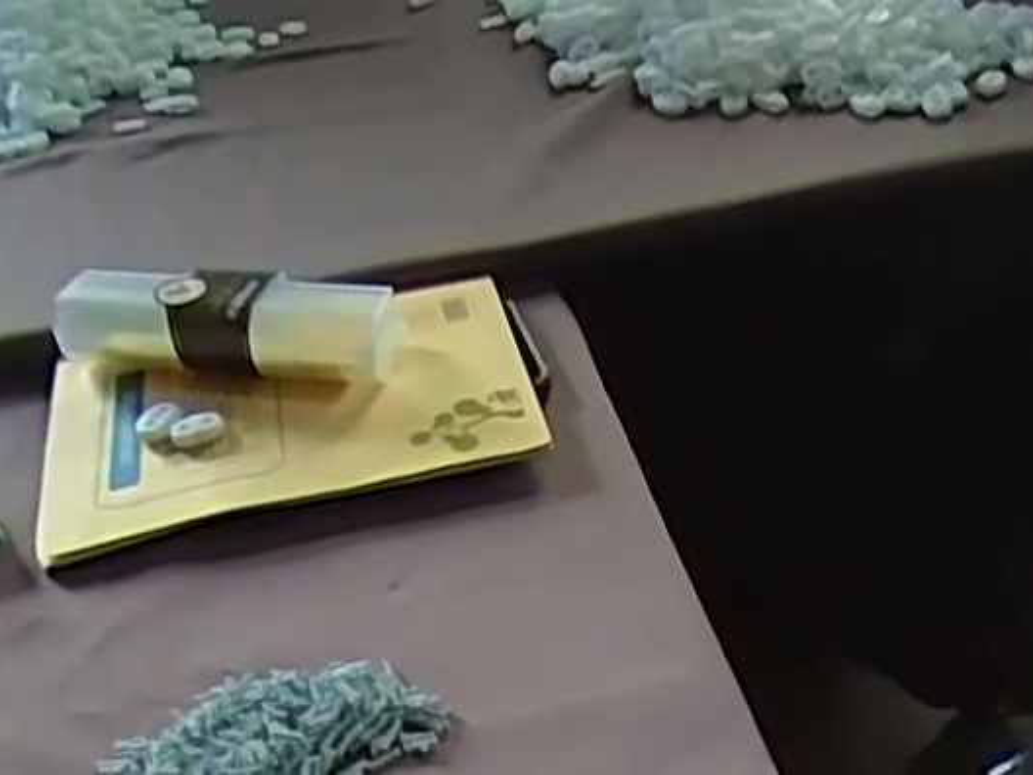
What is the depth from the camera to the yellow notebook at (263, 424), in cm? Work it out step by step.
Opposite edges: (42, 459), (532, 346)
Actual size across the view ≈ 21.8 cm
Size in pixels = √((532 - 42)² + (459 - 346)²) = 503 px
Focal length ≈ 1320 px
Depth = focal length · actual size / size in pixels = 1320 · 21.8 / 503 = 57.2 cm
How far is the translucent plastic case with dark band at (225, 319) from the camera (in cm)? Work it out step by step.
Opposite edges: (54, 311), (401, 333)
Actual size across the view ≈ 15.5 cm
Size in pixels = √((401 - 54)² + (333 - 311)²) = 348 px
Depth = focal length · actual size / size in pixels = 1320 · 15.5 / 348 = 58.8 cm
